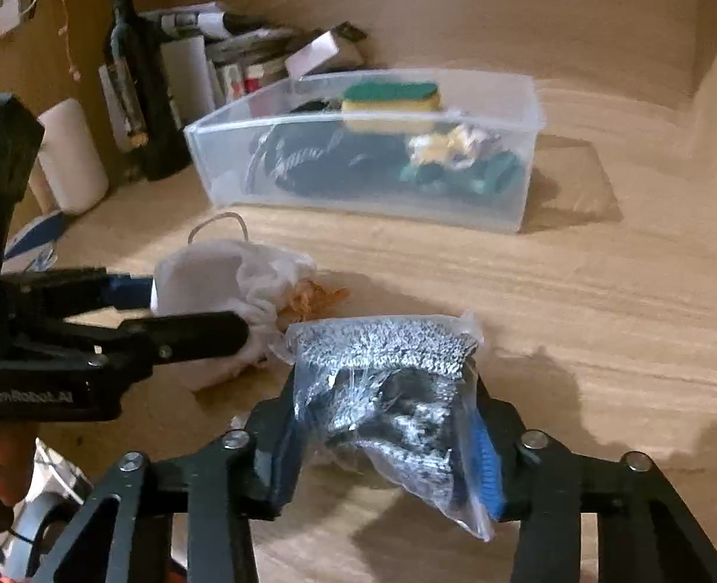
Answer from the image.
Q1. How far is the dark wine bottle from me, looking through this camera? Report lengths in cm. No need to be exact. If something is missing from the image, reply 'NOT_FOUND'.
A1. 30 cm

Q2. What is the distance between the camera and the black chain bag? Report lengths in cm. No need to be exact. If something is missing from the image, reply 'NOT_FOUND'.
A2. NOT_FOUND

